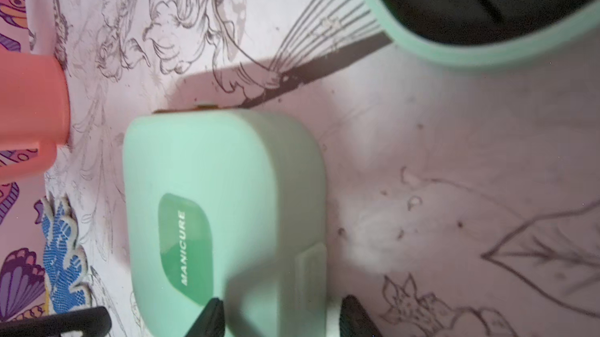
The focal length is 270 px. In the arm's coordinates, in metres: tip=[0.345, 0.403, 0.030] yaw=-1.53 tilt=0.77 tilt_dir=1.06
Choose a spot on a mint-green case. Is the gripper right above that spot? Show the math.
Mint-green case: pixel (225, 176)
Going straight down, the gripper lands at: (284, 313)
Offset right in the image ≈ -0.014 m
Offset up in the image ≈ 0.046 m
Image right, in the arm's axes = (cos(yaw), sin(yaw)) = (cos(-1.53), sin(-1.53)) = (0.041, -0.999)
Image up, in the arm's axes = (-sin(yaw), cos(yaw)) = (0.999, 0.041)
Move = offset right * image right + offset up * image up = -0.014 * (0.041, -0.999) + 0.046 * (0.999, 0.041) = (0.045, 0.016) m
New position = tip + move = (0.345, 0.403) + (0.045, 0.016) = (0.390, 0.419) m
Length of the move = sqrt(0.045^2 + 0.016^2) = 0.048 m
Lined up (within 0.02 m)? 0.048 >= 0.02, so no
